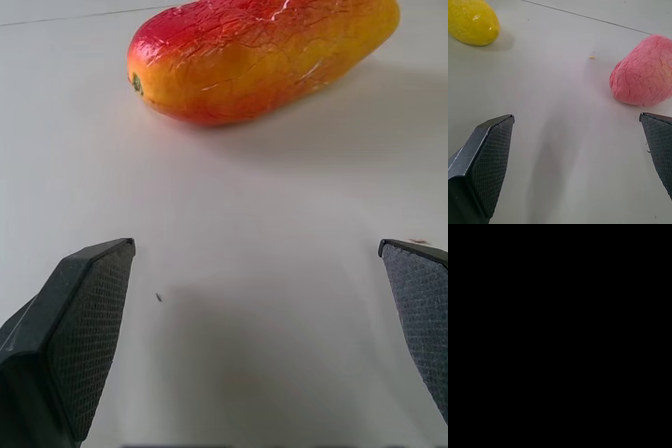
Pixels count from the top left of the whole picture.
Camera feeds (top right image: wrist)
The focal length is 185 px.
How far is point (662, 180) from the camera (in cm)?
8.0
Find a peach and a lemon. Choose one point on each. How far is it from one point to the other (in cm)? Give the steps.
Peach: at (650, 71), depth ~ 15.5 cm
Lemon: at (466, 21), depth ~ 18.1 cm
Difference in the image plane ~ 17.9 cm
Depth difference = 18.1 - 15.5 = 2.6 cm
Total distance = sqrt(difference in the image plane**2 + depth difference**2) = sqrt(17.9**2 + 2.6**2) = 18.1 cm
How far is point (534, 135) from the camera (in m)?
0.146
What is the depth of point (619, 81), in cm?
17.1
